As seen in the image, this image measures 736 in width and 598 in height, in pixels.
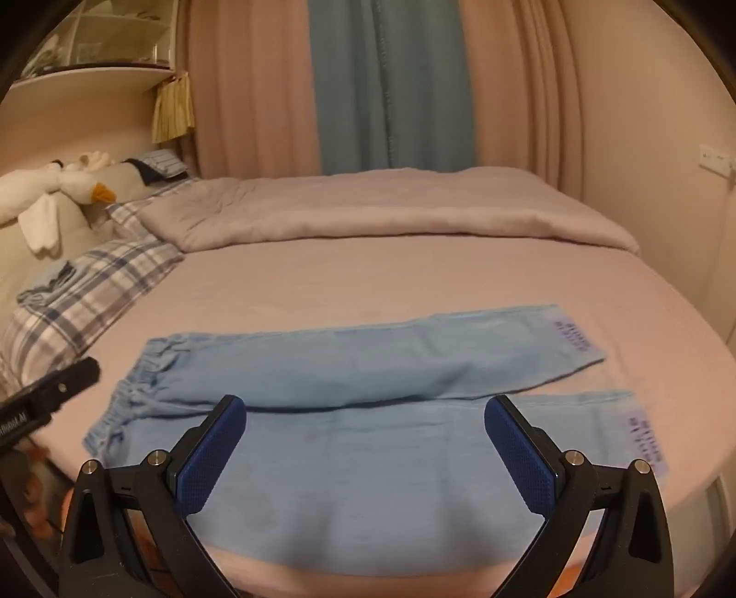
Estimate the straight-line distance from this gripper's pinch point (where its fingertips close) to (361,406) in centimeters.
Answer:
17.5

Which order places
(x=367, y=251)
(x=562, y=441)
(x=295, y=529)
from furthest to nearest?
1. (x=367, y=251)
2. (x=562, y=441)
3. (x=295, y=529)

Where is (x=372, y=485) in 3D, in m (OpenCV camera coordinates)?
(0.007, 0.149, 0.219)

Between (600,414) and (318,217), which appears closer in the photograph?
(600,414)

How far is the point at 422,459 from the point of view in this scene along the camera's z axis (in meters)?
0.241

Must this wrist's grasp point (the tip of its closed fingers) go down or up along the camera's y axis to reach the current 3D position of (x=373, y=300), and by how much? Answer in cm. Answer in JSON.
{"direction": "up", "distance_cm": 5.9}

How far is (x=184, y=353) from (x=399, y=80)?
4.941ft

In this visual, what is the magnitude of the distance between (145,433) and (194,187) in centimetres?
100.3

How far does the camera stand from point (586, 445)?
233mm

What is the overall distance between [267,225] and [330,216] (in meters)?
0.169

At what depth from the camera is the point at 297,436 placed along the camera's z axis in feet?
0.844

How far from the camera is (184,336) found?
1.168 ft

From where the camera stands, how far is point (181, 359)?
30.6 cm

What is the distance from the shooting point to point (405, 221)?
2.356 ft

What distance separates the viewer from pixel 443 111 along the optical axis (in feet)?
3.775

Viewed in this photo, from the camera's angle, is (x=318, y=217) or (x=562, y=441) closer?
(x=562, y=441)

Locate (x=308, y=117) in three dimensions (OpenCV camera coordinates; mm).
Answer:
(-298, -1052, 1249)

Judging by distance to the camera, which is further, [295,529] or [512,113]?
[512,113]

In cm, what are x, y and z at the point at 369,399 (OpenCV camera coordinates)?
(0.5, 9.1, 29.9)

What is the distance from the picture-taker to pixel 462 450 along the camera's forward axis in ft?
0.814

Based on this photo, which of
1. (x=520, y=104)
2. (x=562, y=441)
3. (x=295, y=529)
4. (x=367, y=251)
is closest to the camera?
(x=295, y=529)

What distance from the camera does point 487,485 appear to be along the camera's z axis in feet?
0.702

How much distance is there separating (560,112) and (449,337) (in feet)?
5.419

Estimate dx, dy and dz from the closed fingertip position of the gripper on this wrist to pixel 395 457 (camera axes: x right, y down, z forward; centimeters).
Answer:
(2.8, 9.7, 11.4)

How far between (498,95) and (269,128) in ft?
4.115

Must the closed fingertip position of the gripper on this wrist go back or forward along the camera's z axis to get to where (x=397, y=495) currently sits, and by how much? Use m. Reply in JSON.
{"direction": "forward", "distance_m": 0.081}

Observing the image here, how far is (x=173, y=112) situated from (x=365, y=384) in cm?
175.5
